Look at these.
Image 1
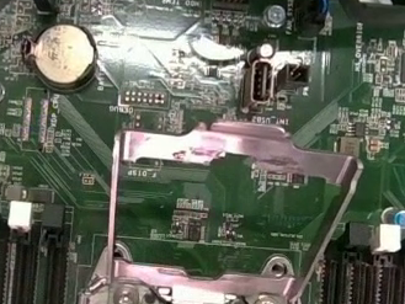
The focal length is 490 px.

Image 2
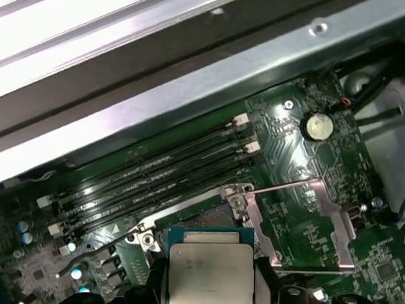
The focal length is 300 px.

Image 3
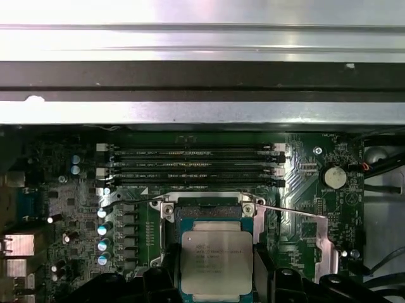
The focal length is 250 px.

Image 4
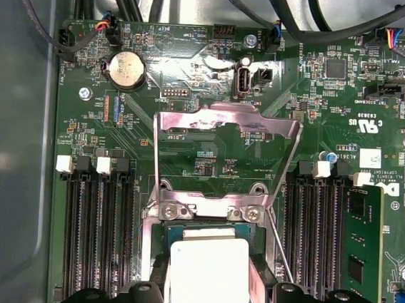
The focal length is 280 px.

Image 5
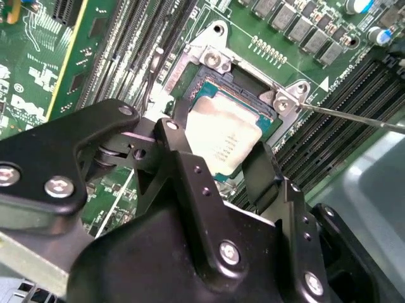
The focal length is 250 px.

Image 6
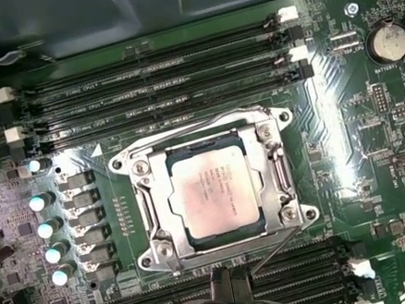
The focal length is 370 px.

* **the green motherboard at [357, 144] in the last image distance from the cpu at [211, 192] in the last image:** 8.7 centimeters
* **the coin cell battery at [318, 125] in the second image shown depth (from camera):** 21.9 centimeters
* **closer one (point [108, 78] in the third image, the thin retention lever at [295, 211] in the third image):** Point [108, 78] in the third image
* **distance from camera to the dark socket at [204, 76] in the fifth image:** 13.7 centimeters
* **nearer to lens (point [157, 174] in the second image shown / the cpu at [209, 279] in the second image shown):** The cpu at [209, 279] in the second image shown
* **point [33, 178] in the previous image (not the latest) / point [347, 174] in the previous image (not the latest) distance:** 17.4 centimeters
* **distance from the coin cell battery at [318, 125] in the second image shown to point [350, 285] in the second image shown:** 12.6 centimeters
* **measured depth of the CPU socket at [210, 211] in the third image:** 22.2 centimeters
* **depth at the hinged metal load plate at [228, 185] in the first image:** 17.0 centimeters
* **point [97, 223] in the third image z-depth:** 22.4 centimeters
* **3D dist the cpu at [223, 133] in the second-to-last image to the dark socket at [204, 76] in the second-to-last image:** 3.5 centimeters
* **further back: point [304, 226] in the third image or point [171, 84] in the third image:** Point [304, 226] in the third image
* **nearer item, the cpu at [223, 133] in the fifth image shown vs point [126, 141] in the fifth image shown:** Point [126, 141] in the fifth image shown
